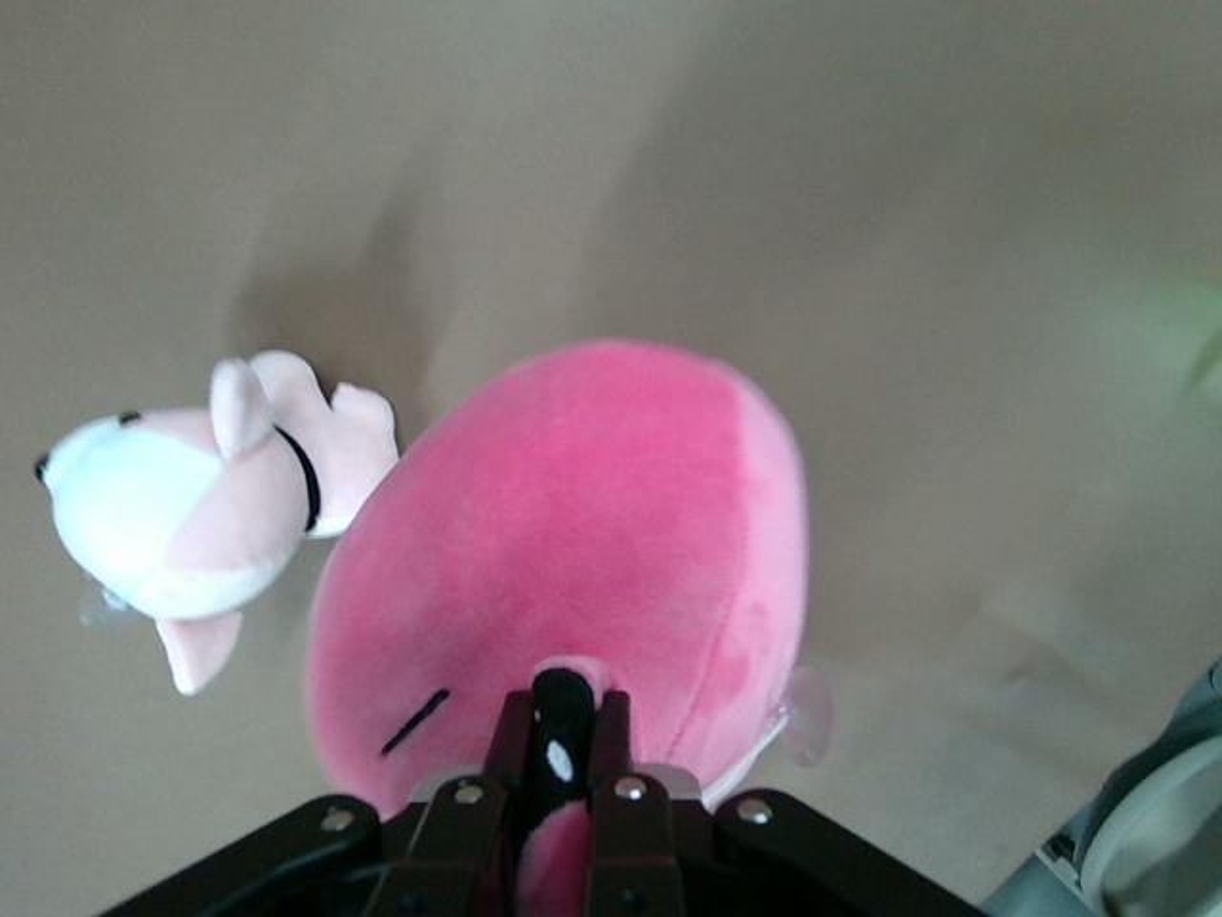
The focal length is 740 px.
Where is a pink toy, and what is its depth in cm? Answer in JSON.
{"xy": [596, 524], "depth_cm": 16.4}
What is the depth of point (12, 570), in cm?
51.1
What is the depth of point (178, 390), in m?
0.468
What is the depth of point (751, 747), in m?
0.169
